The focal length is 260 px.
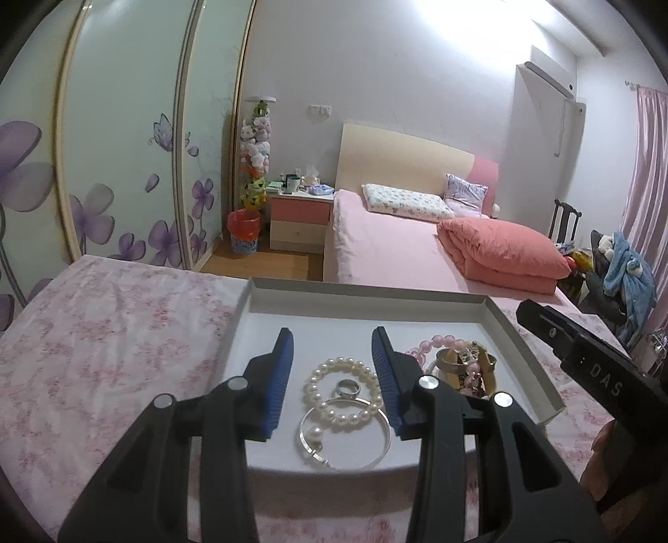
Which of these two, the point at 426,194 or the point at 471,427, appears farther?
the point at 426,194

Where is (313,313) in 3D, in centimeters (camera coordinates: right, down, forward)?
(-2.3, 4.6, 29.0)

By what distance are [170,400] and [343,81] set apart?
2178 mm

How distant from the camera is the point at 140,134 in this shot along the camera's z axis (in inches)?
29.29

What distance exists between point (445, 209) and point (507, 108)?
54.05 inches

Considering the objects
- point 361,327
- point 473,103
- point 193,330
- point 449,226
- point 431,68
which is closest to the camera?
point 193,330

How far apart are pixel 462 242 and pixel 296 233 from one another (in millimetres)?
1173

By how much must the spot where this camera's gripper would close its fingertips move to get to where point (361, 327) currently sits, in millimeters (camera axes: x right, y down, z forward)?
(32, 27, 153)

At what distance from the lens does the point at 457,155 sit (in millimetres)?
1831

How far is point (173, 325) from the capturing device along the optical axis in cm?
23.8

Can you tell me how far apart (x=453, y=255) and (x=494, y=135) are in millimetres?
1534

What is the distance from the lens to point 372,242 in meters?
1.26

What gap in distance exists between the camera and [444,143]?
1.84m

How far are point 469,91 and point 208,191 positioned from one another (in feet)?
7.48

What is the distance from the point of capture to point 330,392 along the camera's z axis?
206 mm

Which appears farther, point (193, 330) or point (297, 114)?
point (297, 114)

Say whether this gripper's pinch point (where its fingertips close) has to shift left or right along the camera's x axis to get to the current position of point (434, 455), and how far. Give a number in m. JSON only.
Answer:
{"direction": "right", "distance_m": 0.024}

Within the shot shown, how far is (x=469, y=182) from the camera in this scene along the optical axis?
191.5 centimetres

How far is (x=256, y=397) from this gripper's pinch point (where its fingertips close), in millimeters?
62

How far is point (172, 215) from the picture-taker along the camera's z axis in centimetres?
119.2

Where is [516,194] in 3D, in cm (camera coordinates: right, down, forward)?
(184.0, -79.0, 201.6)

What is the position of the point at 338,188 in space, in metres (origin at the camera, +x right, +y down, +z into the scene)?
(0.042, -0.670, 1.978)

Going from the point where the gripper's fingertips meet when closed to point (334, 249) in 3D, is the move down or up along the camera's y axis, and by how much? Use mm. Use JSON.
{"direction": "up", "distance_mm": 150}

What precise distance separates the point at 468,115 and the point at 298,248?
6.155 feet

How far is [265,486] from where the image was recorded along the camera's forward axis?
125 millimetres

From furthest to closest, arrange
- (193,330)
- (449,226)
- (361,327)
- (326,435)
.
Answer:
(449,226) > (361,327) > (193,330) > (326,435)

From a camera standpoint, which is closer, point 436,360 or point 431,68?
point 436,360
